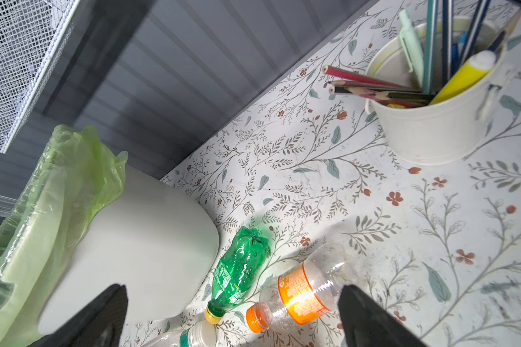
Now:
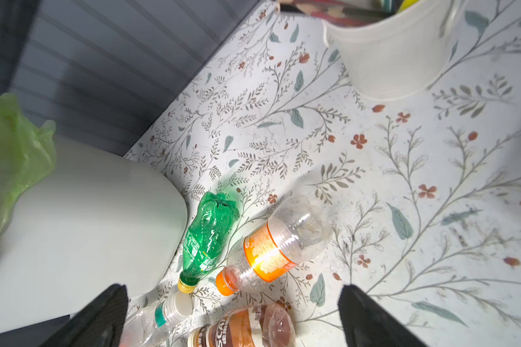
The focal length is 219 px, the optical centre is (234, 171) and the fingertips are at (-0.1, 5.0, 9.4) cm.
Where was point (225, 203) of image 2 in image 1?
[259, 239]
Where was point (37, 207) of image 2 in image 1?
[106, 223]
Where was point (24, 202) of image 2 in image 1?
[97, 218]
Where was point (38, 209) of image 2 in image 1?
[107, 225]
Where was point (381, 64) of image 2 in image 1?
[419, 136]
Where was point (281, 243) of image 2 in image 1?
[316, 288]
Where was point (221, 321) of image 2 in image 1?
out of view
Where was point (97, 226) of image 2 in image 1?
[144, 246]
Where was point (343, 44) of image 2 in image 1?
[384, 117]
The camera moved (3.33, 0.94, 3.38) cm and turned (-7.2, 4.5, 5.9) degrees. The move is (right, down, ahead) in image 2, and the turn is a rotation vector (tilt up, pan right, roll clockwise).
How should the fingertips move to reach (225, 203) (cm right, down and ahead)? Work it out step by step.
Same point in image 1: (259, 239)
Lens distortion: small
Corrected for the turn = (259, 239) rotated by (7.2, -4.5, -5.9) degrees = (246, 208)
Shift in x = 246 - 225 = 21 px
Pixels from centre = 246 - 234 = 12 px
Depth = (focal length * move right - pixels from centre * move ahead) / shift = (219 * 3.33 - 12 * 3.38) / 21 = (729.27 - 40.56) / 21 = 688.71 / 21 = 32.8 cm
Right of the camera ≈ -1.3 cm
Down from the camera ≈ 4.4 cm
From the fingertips = (right, down, depth) - fingertips = (-1.3, 4.4, 32.8) - (-0.1, 5.0, 9.4) = (-1.2, -0.6, 23.4) cm
Between the fingers? no
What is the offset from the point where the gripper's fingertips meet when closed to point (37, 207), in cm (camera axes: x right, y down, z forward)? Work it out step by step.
Same point in image 1: (106, 223)
Lens distortion: small
Corrected for the turn = (106, 223) rotated by (7.2, -4.5, -5.9) degrees = (90, 210)
Shift in x = 90 - 37 = 53 px
Pixels from centre = 90 - 234 = -144 px
Depth = (focal length * move right - pixels from centre * move ahead) / shift = (219 * 3.33 - (-144) * 3.38) / 53 = (729.27 - (-486.72)) / 53 = 1215.99 / 53 = 22.9 cm
Right of the camera ≈ -20.5 cm
Down from the camera ≈ 3.5 cm
From the fingertips = (right, down, depth) - fingertips = (-20.5, 3.5, 22.9) - (-0.1, 5.0, 9.4) = (-20.4, -1.5, 13.5) cm
Between the fingers? no
